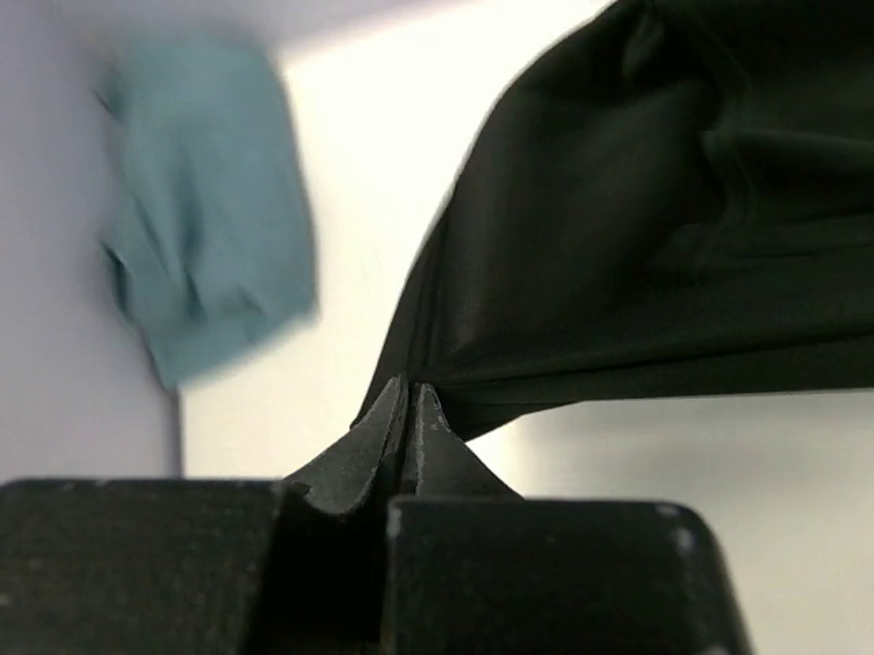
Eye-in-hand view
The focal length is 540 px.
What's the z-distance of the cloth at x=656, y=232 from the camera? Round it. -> 28 cm.
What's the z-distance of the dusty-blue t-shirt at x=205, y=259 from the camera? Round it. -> 41 cm.
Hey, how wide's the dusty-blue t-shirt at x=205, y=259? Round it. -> Just about 16 cm.
